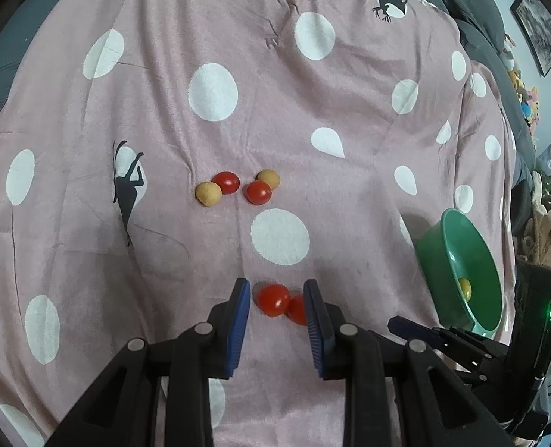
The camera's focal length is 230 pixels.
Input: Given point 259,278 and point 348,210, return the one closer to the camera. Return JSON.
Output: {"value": "point 259,278"}
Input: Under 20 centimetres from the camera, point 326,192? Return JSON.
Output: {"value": false}
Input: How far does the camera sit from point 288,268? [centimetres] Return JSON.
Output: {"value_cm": 23.2}
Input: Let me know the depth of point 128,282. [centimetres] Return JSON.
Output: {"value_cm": 17.0}
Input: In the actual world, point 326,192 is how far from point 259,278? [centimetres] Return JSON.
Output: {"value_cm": 15.4}
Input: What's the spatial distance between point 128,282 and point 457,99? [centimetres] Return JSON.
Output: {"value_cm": 65.3}
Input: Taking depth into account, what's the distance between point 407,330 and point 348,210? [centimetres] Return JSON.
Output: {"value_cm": 17.6}
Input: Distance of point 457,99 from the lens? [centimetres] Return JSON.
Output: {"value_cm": 33.4}
